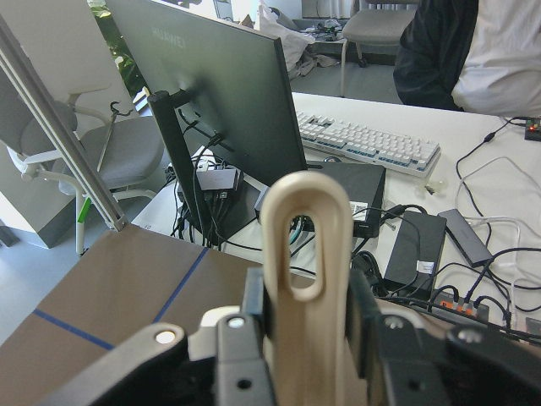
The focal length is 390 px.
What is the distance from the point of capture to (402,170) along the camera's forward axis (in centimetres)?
87.8

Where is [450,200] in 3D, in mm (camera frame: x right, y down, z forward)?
(360, -2, 801)

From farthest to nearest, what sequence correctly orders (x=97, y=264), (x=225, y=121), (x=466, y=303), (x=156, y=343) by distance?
(x=97, y=264), (x=225, y=121), (x=466, y=303), (x=156, y=343)

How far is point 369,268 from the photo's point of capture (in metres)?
0.693

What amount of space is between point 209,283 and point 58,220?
5.265 feet

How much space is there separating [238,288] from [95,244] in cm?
36.4

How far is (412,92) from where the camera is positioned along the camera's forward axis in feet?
4.340

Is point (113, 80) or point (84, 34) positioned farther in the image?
point (113, 80)

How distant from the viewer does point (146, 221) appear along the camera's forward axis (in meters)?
0.917

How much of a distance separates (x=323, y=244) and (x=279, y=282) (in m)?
0.022

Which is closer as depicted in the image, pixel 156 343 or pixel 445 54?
pixel 156 343

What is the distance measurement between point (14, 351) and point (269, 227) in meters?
0.759

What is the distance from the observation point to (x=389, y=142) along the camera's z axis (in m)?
0.937

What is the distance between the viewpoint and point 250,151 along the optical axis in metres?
0.747

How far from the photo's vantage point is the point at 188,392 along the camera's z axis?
0.103m

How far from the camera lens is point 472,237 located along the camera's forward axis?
70.8 centimetres

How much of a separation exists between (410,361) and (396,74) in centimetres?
142.6

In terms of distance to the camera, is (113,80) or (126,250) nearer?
(126,250)

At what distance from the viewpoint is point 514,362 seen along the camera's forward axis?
3.60 inches

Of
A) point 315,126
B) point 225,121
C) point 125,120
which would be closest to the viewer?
point 225,121

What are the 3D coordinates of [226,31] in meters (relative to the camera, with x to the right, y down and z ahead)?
(-0.065, -0.233, 0.537)

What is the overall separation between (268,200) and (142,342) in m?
0.060

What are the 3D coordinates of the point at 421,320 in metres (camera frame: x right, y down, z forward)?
(0.043, 0.035, 0.115)
